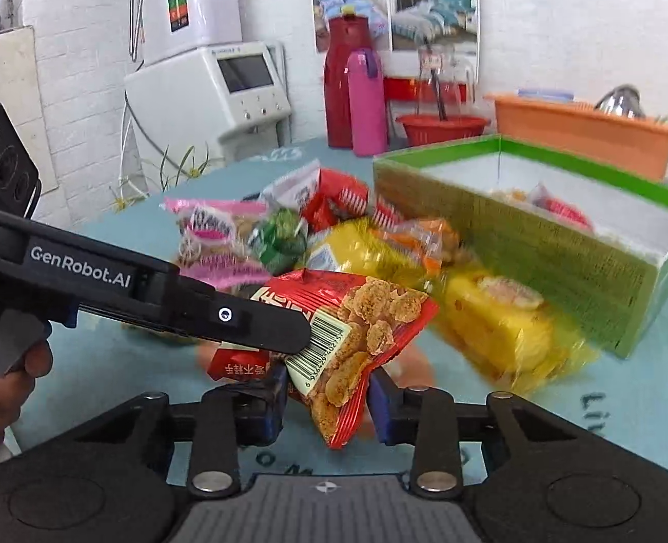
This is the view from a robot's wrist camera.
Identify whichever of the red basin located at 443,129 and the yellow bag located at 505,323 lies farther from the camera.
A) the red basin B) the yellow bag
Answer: A
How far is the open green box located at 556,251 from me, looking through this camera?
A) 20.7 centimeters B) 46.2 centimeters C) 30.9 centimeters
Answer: A
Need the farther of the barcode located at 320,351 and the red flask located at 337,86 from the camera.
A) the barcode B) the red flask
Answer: B
